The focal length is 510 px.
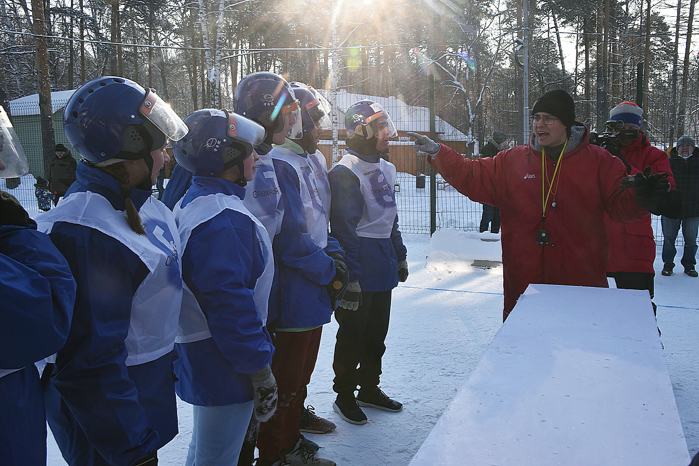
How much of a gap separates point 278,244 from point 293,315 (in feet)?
1.14

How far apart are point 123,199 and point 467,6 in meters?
27.4

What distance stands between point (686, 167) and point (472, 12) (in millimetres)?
21562

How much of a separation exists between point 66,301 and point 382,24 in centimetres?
2809

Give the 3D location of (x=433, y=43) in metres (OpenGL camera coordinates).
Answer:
(3.88, 8.81, -23.73)

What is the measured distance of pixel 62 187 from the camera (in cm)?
1004

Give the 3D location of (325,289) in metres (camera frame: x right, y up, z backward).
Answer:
(-0.12, -0.28, -2.53)

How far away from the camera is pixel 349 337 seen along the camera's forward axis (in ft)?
10.2

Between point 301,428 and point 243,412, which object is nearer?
point 243,412

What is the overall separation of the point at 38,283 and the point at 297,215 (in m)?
1.40

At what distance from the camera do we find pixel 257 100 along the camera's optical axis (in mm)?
2471

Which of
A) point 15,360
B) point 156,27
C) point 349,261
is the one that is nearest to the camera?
point 15,360

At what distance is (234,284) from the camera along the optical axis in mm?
1631

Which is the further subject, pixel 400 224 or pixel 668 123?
pixel 668 123

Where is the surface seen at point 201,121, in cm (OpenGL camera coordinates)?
(-54, 40, -186)

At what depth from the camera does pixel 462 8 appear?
25.7 metres

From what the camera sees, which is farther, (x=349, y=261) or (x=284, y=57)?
(x=284, y=57)

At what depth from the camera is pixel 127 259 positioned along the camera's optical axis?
4.49ft

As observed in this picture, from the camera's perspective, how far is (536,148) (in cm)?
314

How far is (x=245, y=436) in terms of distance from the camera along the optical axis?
6.83 ft

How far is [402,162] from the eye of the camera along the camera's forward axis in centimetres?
2281

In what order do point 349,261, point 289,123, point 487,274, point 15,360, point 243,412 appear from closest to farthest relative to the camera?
point 15,360, point 243,412, point 289,123, point 349,261, point 487,274

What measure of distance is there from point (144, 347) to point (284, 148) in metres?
1.52
